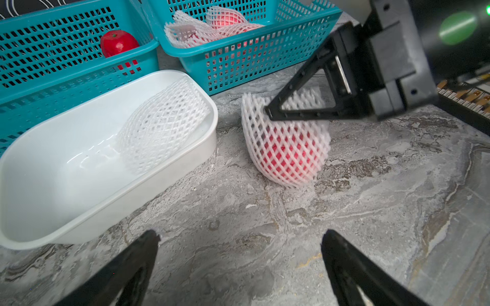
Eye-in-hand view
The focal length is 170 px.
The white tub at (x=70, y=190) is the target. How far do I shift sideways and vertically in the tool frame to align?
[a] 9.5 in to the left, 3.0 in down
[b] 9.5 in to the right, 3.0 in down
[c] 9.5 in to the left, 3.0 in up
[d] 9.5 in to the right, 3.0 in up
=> a
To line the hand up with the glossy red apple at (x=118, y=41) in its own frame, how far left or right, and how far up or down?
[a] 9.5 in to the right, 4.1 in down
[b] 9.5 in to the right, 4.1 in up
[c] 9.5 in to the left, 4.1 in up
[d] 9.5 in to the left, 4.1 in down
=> c
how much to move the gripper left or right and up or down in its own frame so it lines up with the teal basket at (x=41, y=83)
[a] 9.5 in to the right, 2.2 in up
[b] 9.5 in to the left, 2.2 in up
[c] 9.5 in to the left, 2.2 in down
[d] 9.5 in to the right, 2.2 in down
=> b
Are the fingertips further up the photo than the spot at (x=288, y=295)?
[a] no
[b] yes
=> b
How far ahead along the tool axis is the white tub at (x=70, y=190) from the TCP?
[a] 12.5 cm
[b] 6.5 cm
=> a
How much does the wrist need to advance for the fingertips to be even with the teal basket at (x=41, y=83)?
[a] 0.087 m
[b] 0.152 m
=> b
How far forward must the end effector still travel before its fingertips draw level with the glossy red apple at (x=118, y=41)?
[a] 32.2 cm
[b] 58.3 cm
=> a
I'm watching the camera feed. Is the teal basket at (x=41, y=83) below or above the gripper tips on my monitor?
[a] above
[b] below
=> a
